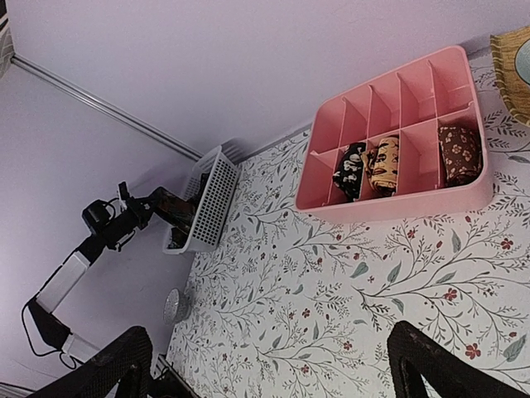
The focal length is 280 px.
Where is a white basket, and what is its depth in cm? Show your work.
Location: (210, 215)
Opposite edges: (187, 251), (221, 148)
Span in the image = √((221 - 187)² + (251 - 148)²) = 108 px
Physical span ≈ 32.0 cm
Depth = focal length · physical span / span in the image = 280 · 32.0 / 108 = 83.0 cm
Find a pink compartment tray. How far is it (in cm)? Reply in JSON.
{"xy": [427, 94], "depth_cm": 39.8}
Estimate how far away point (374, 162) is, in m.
0.383
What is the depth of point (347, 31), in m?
0.439
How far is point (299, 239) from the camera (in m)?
0.546
